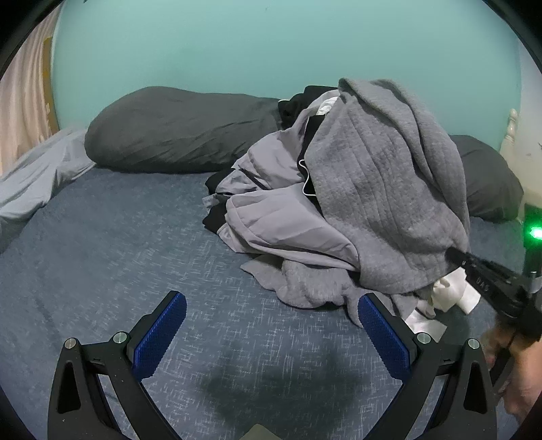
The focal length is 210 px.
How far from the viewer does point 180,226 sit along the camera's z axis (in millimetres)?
371

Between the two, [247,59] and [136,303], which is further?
[247,59]

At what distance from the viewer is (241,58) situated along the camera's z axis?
0.568 meters

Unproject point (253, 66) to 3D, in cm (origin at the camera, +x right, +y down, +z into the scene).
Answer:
(-6.6, -60.2, 59.0)

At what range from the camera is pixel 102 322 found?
7.90 inches

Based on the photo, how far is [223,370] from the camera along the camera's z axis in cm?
19.1

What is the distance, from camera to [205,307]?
253 mm

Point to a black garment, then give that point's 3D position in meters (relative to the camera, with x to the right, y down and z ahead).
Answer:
[217, 217], at (-0.095, -0.025, 0.359)

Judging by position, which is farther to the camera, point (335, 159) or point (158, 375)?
point (335, 159)

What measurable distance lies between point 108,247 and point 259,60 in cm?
75.3

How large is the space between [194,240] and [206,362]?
0.210 m

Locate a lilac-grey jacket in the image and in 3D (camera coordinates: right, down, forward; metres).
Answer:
(271, 217), at (0.000, -0.018, 0.268)

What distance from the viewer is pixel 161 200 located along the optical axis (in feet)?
1.400

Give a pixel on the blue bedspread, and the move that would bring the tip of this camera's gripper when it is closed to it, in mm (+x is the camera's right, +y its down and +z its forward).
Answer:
[102,244], offset (-334, -9, 181)

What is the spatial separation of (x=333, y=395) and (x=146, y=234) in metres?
0.394

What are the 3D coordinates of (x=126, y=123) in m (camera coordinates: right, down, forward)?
(-0.444, -0.331, 0.461)

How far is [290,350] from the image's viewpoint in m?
0.217

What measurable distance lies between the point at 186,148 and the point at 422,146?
0.503 metres

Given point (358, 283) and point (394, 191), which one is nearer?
point (394, 191)

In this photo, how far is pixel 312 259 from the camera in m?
0.269
